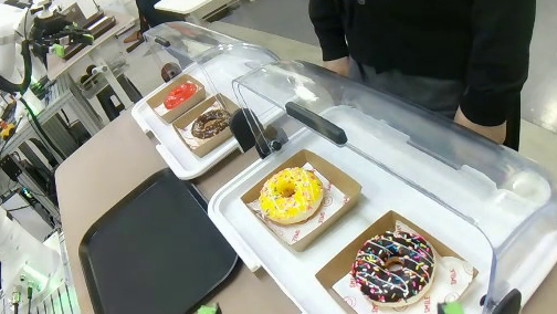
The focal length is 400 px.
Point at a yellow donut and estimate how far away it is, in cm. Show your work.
Location: (293, 195)
Edge pixels: (269, 218), (313, 174)
Size in the image = √((313 − 269)² + (218 − 174)²) = 62 px
Real size ≈ 8.6 cm
Depth = focal length × real size ÷ size in the image = 400 × 8.6 ÷ 62 = 55.5 cm
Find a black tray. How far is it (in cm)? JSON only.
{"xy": [155, 255], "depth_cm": 66.8}
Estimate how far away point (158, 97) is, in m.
0.98
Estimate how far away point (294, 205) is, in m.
0.54
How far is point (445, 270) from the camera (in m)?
0.42
